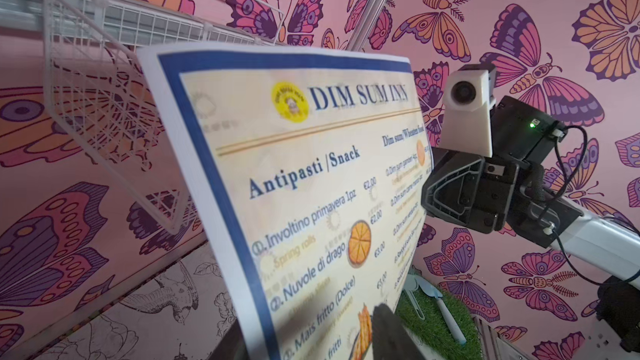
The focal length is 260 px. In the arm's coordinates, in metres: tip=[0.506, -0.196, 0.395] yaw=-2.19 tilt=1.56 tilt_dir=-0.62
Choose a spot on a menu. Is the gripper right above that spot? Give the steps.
Menu: pixel (297, 128)
Going straight down, the gripper lands at: (319, 317)
Error right in the image ≈ -0.032 m
Error up in the image ≈ 0.023 m
Image right, in the arm's axes = (cos(yaw), sin(yaw)) = (cos(-2.19), sin(-2.19)) = (-0.580, -0.814)
Image up, in the arm's axes = (-sin(yaw), cos(yaw)) = (0.814, -0.580)
Move = error right · image right + error up · image up = -0.032 · (-0.580, -0.814) + 0.023 · (0.814, -0.580) = (0.037, 0.013) m
New position = tip + move = (0.506, -0.196) + (0.037, 0.013) = (0.543, -0.183) m
Distance to move = √(0.037² + 0.013²) = 0.039 m
Lined up (within 0.02 m)? 0.039 ≥ 0.02, so no
